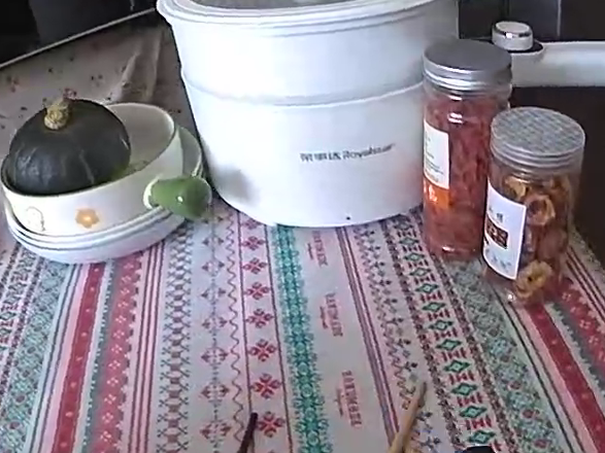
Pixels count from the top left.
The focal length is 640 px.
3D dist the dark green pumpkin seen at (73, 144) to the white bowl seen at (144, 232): 86 millimetres.
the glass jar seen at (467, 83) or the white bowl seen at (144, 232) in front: The glass jar.
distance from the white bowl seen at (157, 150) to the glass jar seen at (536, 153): 287 millimetres.
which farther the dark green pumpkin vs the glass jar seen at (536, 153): The dark green pumpkin.
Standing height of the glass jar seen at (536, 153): 116 millimetres.
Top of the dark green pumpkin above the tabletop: 117 millimetres.
